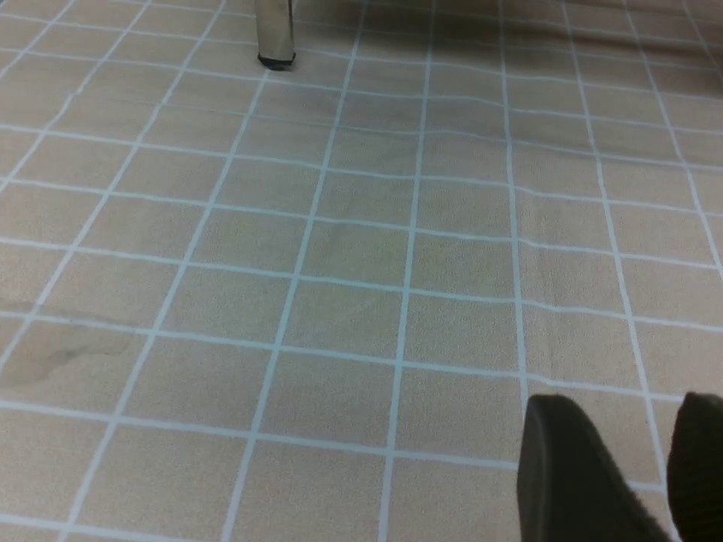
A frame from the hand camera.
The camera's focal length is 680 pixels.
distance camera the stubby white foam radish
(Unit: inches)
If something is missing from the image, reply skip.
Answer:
skip
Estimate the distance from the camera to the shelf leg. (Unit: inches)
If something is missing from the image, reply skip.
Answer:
15.4 in
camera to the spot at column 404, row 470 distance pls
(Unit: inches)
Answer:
8.8 in
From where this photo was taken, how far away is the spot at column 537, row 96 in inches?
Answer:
16.2 in
